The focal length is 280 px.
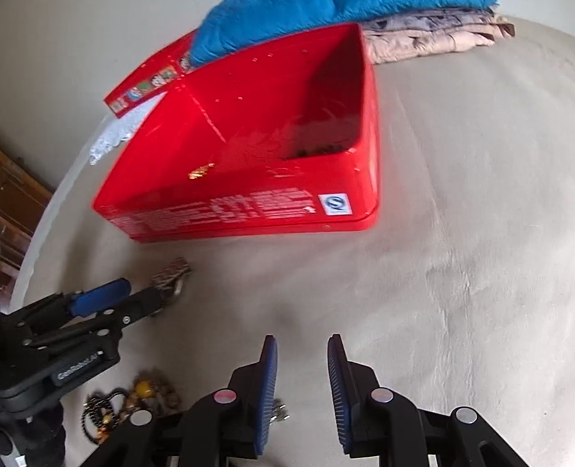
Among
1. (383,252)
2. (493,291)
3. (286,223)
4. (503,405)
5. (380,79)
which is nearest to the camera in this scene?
(503,405)

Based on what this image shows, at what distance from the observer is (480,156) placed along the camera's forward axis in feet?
0.569

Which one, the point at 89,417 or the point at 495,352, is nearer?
the point at 495,352

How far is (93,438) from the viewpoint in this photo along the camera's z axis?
165 millimetres

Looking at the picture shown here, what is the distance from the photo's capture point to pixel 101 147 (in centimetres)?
49.2

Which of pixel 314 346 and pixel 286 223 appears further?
pixel 286 223

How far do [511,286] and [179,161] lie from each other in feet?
1.141

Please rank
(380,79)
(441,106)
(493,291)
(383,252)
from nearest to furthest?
(493,291) → (383,252) → (441,106) → (380,79)

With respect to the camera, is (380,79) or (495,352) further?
(380,79)

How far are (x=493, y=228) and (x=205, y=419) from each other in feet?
0.600

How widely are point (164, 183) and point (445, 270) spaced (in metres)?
0.299

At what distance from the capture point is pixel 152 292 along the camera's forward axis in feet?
0.597

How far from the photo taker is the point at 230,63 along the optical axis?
1.002ft

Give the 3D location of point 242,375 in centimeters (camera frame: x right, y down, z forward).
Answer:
(-1.5, 4.6, 8.2)

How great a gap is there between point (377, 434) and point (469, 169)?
0.191 meters

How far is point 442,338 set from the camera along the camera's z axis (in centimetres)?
12.5

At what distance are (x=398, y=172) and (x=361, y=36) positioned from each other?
139 mm

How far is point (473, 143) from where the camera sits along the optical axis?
0.182 metres

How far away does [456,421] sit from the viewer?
49 mm

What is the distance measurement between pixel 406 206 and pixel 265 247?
10.3cm

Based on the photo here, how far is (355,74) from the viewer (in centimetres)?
28.4

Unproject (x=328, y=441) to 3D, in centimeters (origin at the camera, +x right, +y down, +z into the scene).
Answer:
(2.1, 10.9, 11.8)

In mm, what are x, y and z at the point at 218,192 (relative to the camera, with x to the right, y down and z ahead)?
(-43, -26, 170)
